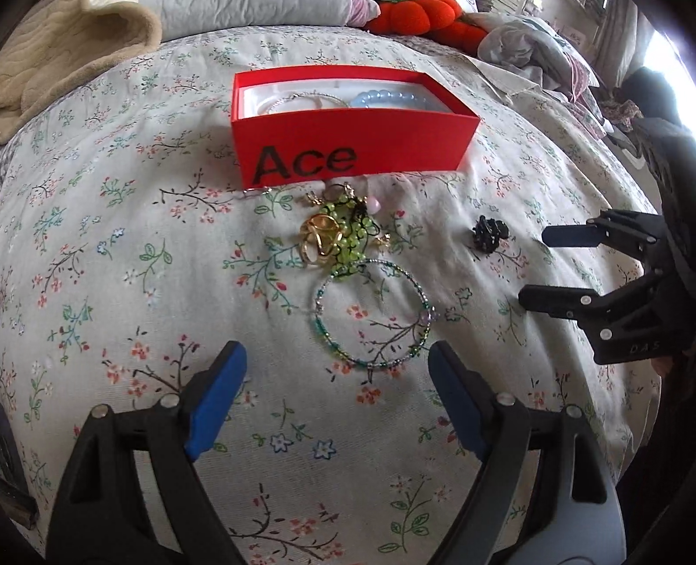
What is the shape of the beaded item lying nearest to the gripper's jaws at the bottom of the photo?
A round, open loop
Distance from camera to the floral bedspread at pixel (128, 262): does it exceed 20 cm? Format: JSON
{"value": false}
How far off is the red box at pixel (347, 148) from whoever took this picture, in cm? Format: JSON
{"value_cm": 16.2}
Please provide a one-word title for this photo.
Jewellery
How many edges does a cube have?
A cube has twelve edges.
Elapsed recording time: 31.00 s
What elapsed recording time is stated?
The stated elapsed recording time is 31.00 s.
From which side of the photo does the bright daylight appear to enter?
The bright daylight appears at the upper right of the photo.
